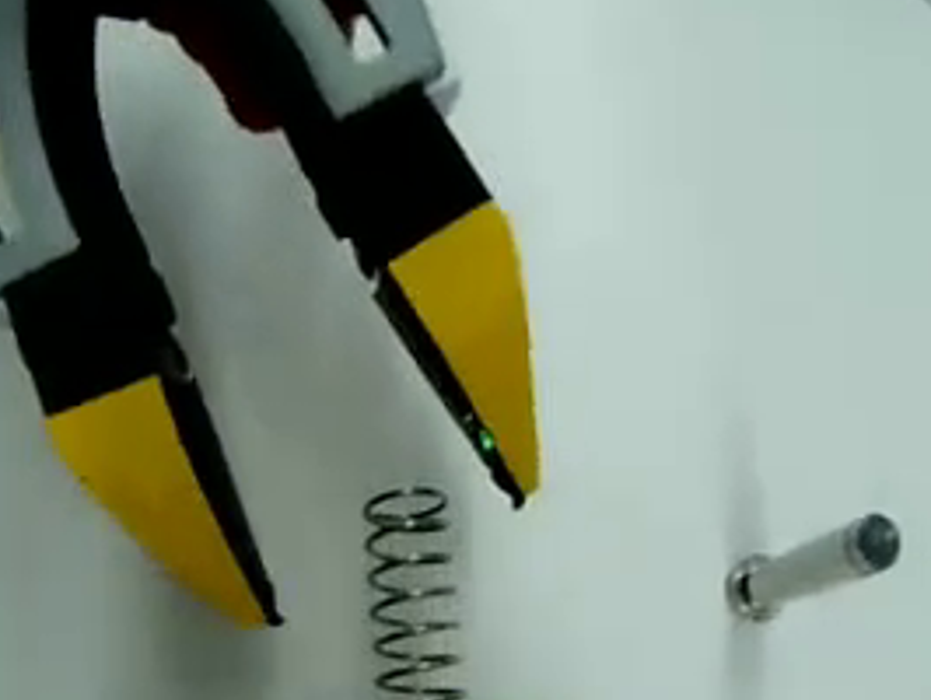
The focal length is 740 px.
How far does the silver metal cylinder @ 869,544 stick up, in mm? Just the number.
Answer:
58
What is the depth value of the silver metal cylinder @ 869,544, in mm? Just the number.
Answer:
117
